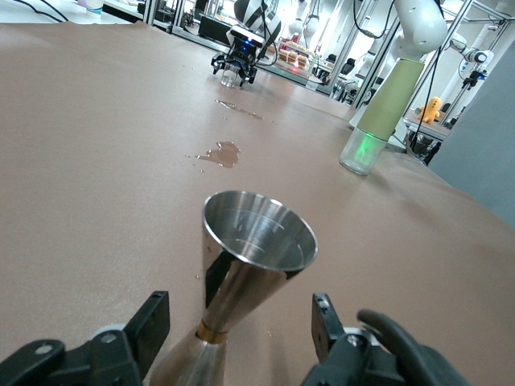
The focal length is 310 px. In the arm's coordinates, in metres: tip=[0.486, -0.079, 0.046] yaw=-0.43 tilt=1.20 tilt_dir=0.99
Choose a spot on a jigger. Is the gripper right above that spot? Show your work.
Jigger: pixel (258, 244)
Going straight down, the gripper lands at: (240, 314)
Offset right in the image ≈ -0.005 m (measured in the arm's xy plane; from this camera angle, the point appears right of the landing spot)
Offset up in the image ≈ 0.000 m
Image right, in the arm's axes = (cos(yaw), sin(yaw)) = (cos(-0.43), sin(-0.43)) = (0.909, -0.417)
Image up, in the arm's axes = (-sin(yaw), cos(yaw)) = (0.417, 0.909)
Move = offset right · image right + offset up · image up = -0.005 · (0.909, -0.417) + 0.000 · (0.417, 0.909) = (-0.005, 0.002) m
New position = tip + move = (0.486, -0.079) + (-0.005, 0.002) = (0.481, -0.077) m
Length of the move = √((-0.005)² + 0.002²) = 0.005 m
Lined up (within 0.02 m)? 0.005 < 0.02, so yes
